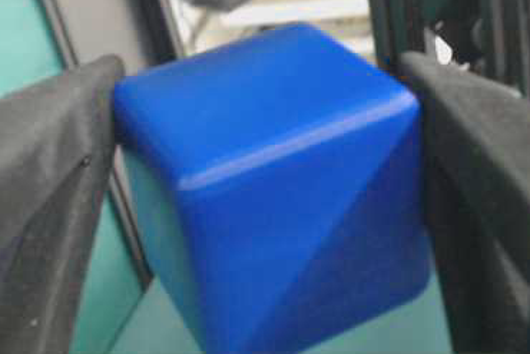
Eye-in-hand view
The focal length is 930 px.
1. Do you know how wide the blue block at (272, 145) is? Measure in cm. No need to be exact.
4 centimetres.
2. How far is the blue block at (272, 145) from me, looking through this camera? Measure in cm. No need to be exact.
12 centimetres.
